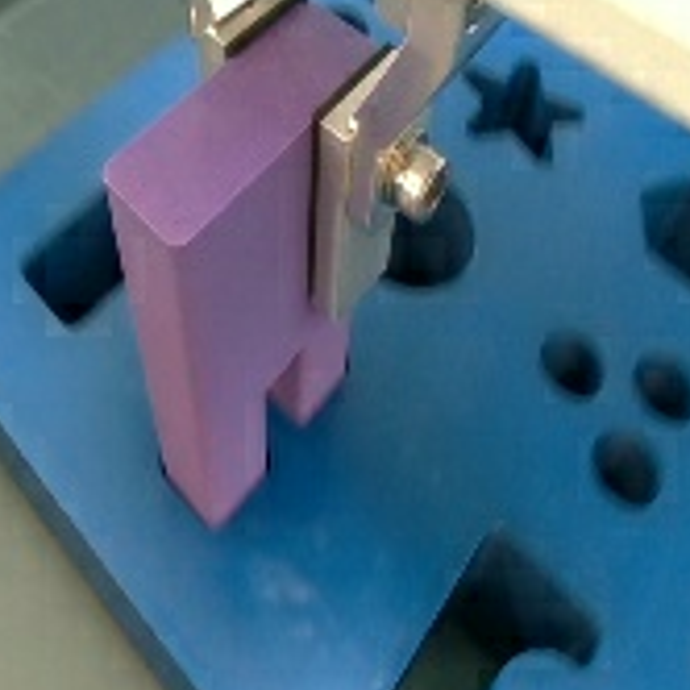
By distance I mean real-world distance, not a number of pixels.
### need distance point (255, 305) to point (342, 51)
Straight line: 41 mm.

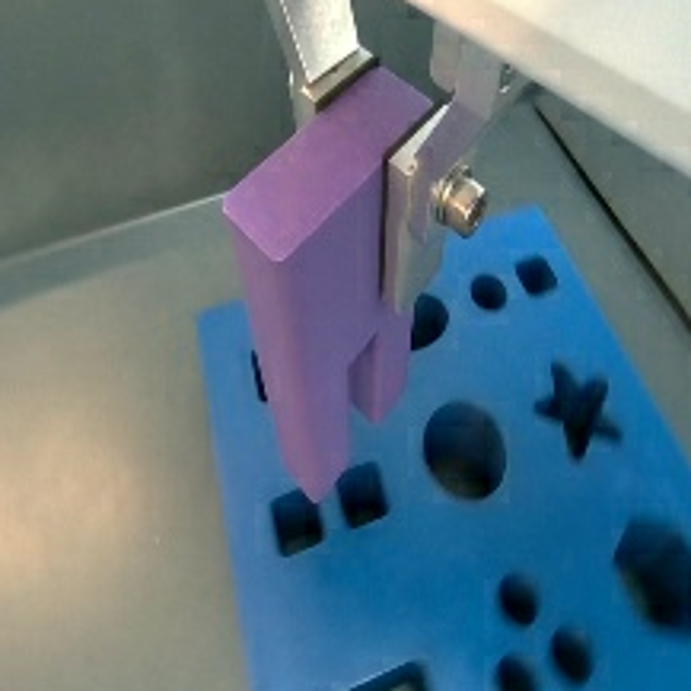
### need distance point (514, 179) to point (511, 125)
Straight line: 55 mm.

